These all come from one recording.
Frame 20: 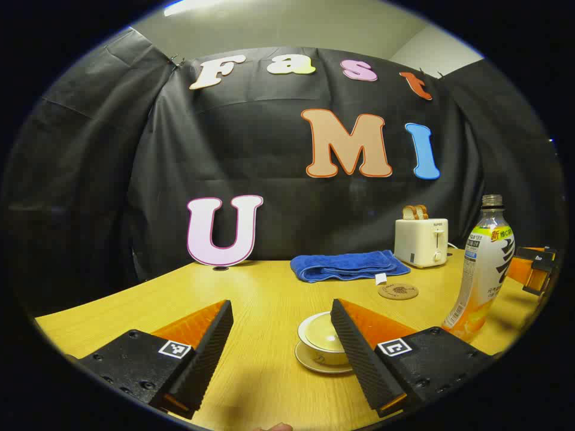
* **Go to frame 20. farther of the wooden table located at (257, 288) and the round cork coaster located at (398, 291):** The wooden table
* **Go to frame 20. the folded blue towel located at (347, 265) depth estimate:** 492 millimetres
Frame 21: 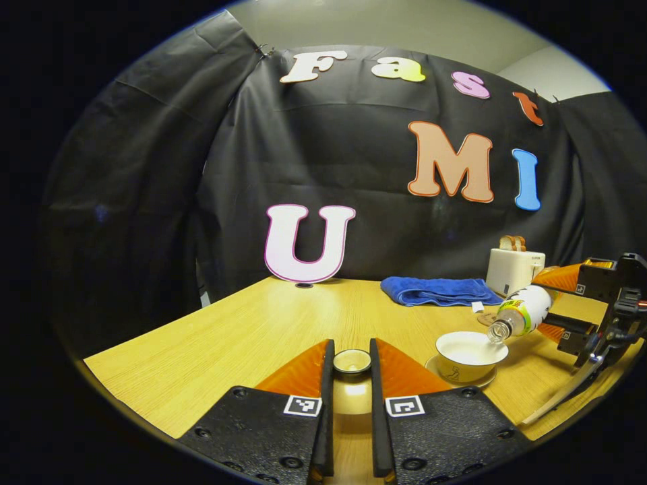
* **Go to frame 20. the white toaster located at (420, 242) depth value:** 451 millimetres
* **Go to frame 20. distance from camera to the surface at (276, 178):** 677 millimetres
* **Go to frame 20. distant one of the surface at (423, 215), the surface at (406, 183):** The surface at (406, 183)
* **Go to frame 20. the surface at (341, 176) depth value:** 673 millimetres
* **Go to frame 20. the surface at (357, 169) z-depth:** 670 millimetres
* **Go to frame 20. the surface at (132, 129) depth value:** 515 millimetres
